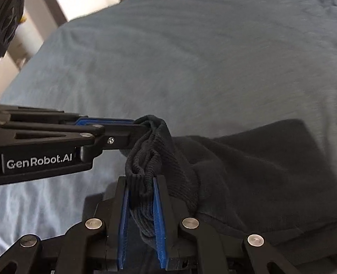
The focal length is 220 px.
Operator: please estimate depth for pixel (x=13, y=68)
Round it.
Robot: ~77 in
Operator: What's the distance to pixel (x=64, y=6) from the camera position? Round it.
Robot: ~56 in
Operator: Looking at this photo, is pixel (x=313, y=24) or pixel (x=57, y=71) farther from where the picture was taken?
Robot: pixel (x=57, y=71)
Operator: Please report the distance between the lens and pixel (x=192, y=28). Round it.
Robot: ~21 in
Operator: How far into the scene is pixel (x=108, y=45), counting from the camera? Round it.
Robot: ~24 in
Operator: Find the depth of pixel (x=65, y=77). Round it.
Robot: ~22 in
